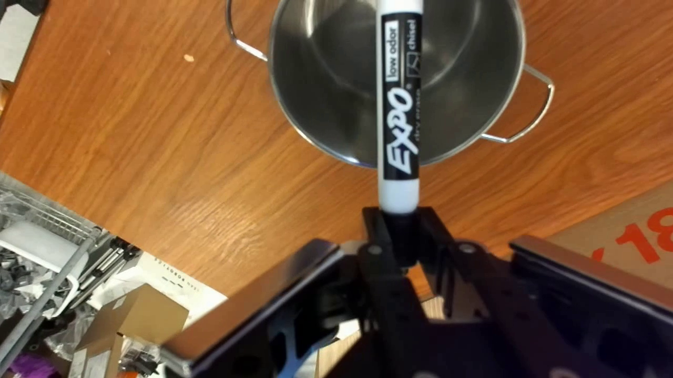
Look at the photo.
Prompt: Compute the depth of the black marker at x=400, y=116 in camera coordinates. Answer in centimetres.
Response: ~14.5 cm

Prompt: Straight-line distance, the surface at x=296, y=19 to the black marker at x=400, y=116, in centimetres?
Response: ~7.2 cm

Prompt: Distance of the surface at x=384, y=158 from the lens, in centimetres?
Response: ~15.3 cm

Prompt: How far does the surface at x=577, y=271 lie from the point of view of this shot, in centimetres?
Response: ~11.0 cm

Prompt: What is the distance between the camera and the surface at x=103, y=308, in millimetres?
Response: ~1598 mm

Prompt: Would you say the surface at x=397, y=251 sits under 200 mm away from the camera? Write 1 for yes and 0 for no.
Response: 1

